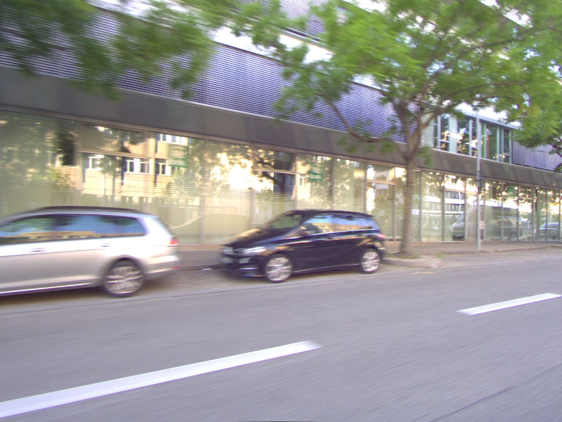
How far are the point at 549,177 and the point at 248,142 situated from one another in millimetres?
20676

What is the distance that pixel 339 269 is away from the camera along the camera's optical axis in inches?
353

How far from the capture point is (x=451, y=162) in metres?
17.0

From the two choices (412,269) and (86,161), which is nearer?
(412,269)

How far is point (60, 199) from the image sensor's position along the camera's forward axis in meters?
9.62

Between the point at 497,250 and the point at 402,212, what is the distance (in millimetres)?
6987

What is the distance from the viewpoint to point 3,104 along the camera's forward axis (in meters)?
9.00

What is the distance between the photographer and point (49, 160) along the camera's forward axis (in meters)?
9.76

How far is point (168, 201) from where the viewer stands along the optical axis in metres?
11.2

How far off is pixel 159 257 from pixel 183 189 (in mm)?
5577

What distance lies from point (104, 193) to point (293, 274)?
20.3 ft

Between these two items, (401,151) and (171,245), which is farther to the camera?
(401,151)

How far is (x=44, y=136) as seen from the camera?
9.68 metres

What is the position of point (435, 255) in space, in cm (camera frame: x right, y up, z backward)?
(476, -132, -1064)

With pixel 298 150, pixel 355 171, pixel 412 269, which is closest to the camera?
pixel 412 269

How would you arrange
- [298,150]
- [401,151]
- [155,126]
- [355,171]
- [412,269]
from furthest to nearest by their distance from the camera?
[355,171] > [298,150] > [401,151] > [155,126] > [412,269]

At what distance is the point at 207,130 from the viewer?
11557 millimetres

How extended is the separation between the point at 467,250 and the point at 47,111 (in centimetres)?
1543

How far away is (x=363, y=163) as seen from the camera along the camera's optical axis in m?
15.2

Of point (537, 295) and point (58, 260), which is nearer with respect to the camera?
point (58, 260)

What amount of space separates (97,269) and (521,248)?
57.0ft

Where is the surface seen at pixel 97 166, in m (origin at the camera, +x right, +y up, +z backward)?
(-5.47, 1.26, -10.28)

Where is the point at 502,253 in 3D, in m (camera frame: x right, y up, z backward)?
(8.86, -1.62, -13.83)
